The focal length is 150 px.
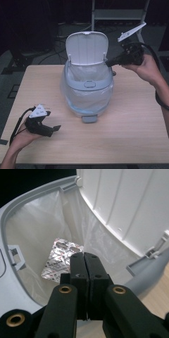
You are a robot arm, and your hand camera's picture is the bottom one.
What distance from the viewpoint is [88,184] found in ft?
0.69

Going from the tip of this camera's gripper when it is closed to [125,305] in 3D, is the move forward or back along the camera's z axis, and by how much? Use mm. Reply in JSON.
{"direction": "back", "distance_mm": 52}

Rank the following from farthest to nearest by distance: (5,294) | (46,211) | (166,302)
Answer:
(166,302), (46,211), (5,294)

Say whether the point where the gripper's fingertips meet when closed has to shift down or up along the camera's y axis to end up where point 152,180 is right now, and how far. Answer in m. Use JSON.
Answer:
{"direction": "up", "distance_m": 0.064}

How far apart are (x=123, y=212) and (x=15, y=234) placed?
144 millimetres

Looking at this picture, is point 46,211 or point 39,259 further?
point 39,259

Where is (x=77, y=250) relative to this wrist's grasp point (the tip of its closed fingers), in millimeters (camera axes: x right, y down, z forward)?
(-10, -11, 171)

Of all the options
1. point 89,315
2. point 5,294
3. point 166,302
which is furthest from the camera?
point 166,302

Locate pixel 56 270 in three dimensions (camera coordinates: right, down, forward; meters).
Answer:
(-0.048, 0.030, 0.262)

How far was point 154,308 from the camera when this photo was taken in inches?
14.44

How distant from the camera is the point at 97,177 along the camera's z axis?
0.19 meters

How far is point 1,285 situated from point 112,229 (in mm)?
145

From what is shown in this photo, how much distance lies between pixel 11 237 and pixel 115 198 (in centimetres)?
13.8

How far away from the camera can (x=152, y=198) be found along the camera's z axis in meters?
0.14

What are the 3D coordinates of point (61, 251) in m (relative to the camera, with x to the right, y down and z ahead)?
(-0.044, -0.003, 0.280)

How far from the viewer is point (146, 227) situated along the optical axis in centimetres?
15.3

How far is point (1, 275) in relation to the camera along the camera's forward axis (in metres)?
0.14

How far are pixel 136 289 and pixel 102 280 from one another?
0.07m

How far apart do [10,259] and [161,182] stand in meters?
0.15

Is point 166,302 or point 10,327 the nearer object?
point 10,327

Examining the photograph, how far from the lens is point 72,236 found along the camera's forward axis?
284 mm

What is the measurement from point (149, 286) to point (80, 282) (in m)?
0.09

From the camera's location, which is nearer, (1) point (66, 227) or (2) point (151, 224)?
(2) point (151, 224)

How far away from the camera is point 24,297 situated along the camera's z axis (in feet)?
0.41

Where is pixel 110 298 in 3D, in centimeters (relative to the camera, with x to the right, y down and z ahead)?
(1.1, 1.9, 6.7)

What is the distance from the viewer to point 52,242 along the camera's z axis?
271 mm

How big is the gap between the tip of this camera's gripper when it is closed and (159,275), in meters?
0.08
